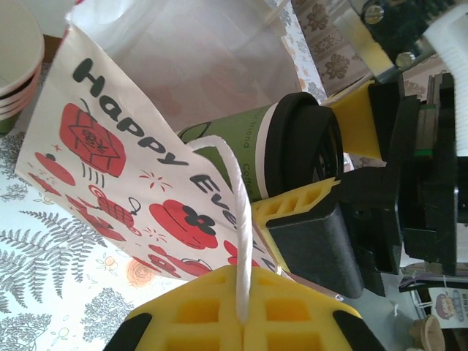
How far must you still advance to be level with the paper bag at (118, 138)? approximately 68 millimetres
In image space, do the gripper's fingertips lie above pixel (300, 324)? yes
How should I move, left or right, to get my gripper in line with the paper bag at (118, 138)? left
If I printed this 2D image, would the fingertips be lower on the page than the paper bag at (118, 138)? yes
